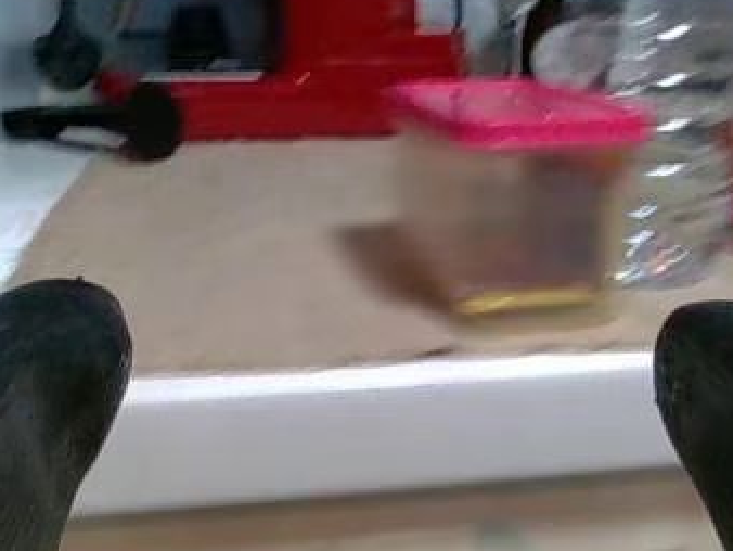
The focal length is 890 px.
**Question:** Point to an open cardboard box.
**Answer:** This photo doesn't show any open cardboard box.

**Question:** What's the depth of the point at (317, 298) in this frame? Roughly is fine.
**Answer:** about 305mm

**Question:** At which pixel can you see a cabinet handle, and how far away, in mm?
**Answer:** This photo doesn't show any cabinet handle.

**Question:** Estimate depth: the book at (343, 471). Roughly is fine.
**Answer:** I don't see a book.

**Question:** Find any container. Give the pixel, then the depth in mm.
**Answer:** (517, 202), 266mm

